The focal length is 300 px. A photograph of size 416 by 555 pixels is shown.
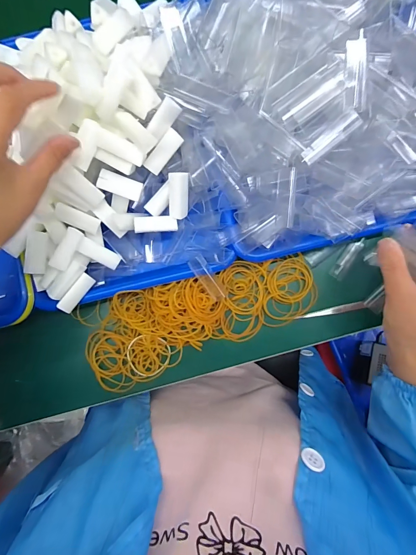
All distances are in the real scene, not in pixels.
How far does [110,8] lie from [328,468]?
47.3 cm

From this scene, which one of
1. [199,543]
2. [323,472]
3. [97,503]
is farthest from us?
[323,472]

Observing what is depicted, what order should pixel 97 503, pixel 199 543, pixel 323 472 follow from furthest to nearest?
pixel 323 472 → pixel 97 503 → pixel 199 543

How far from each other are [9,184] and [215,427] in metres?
0.273

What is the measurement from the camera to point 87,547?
193 mm

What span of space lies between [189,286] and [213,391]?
0.143 m

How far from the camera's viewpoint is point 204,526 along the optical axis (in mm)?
207

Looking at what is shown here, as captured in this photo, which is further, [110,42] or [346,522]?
[110,42]

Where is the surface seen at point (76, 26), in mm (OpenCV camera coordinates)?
(-144, -274, 332)

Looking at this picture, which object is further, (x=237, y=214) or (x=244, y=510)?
(x=237, y=214)

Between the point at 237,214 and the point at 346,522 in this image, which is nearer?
the point at 346,522

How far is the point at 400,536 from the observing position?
242 millimetres

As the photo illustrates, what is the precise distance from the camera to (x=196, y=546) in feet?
0.642

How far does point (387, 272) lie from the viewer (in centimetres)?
28.6

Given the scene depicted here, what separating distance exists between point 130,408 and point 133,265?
0.160 metres

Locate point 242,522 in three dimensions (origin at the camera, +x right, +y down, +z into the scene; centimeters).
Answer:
(2.4, 17.1, 21.3)

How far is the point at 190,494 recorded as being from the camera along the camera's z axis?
0.223 m

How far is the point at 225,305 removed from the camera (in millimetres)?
356

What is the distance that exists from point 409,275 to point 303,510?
0.702 feet

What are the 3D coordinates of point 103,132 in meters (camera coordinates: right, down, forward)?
(-0.100, -0.139, 0.293)

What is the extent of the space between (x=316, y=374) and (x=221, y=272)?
233 millimetres

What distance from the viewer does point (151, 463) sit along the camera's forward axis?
0.812 ft

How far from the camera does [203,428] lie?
289 mm
